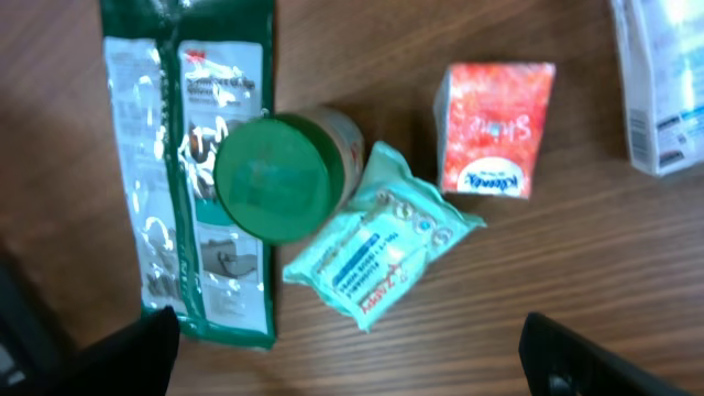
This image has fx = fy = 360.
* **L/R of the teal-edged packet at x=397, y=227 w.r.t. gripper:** right
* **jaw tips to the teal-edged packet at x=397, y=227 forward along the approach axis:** 4.8 inches
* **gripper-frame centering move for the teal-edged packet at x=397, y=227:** right by 1.2 inches, then down by 1.5 inches
